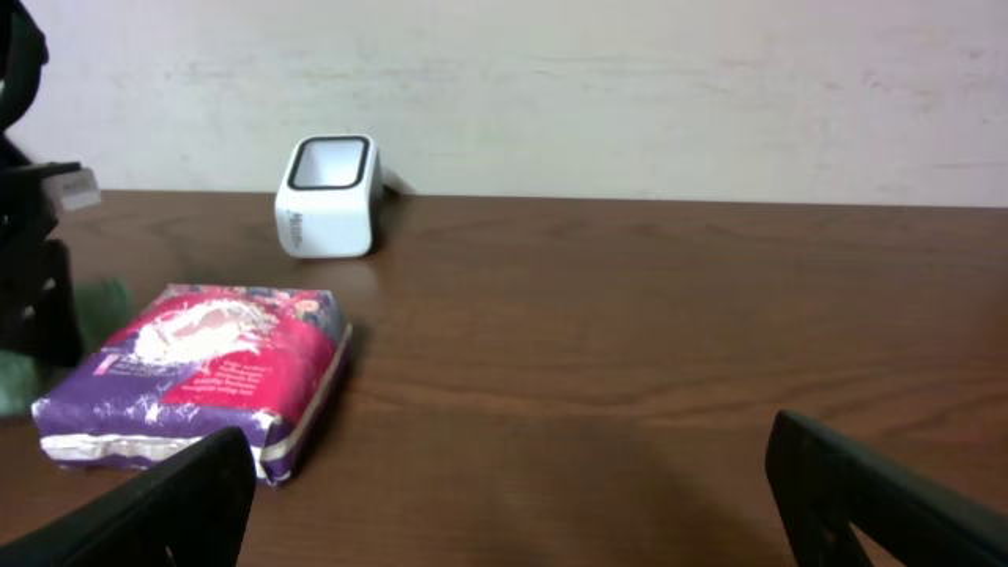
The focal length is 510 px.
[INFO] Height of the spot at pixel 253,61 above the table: 15 cm
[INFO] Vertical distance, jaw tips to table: 16 cm
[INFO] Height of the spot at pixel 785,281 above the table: 0 cm
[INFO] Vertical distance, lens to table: 24 cm
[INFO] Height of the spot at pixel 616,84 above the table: 13 cm
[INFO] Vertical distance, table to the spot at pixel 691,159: 5 cm
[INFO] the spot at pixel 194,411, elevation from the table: 5 cm
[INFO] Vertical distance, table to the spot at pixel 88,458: 3 cm
